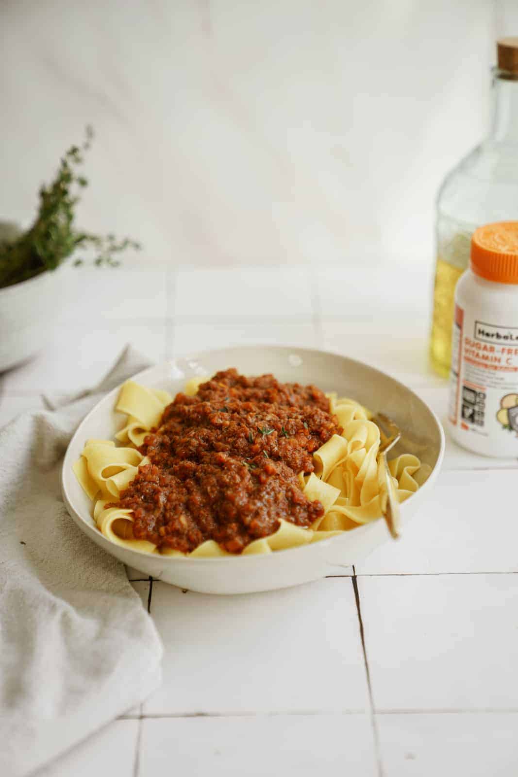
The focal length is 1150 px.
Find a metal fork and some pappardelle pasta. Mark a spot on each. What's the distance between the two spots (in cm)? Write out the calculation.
Metal fork: pixel (388, 476), depth ≈ 61.9 cm
Pappardelle pasta: pixel (238, 469), depth ≈ 62.9 cm
Difference across the image ≈ 8.0 cm
Depth difference = 62.9 - 61.9 = 1.0 cm
Straight-line distance = sqrt(difference across the image^2 + depth difference^2) = sqrt(8.0^2 + 1.0^2) = 8.1 cm
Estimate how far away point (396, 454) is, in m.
0.705
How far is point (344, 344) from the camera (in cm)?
89.5
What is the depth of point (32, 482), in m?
0.699
